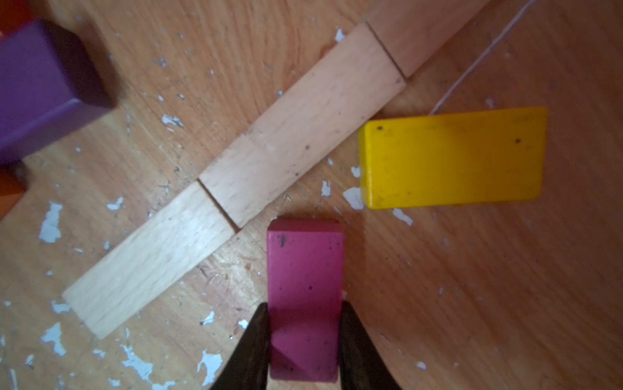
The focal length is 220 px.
To make the centring error on the yellow block @ <452, 155> worse, should the camera be rotated left or right? Left
If this image were a map with north pointing up, which of the yellow block @ <452, 155> or the magenta block @ <305, 270> would lie further north? The yellow block
If the yellow block @ <452, 155> tows the magenta block @ <305, 270> behind it, which way is the pair heading in the image, left or right? Right
If you index the photo as a matrix with rows counted from the top, does the magenta block @ <305, 270> sit in an earlier row than the yellow block @ <452, 155>? No
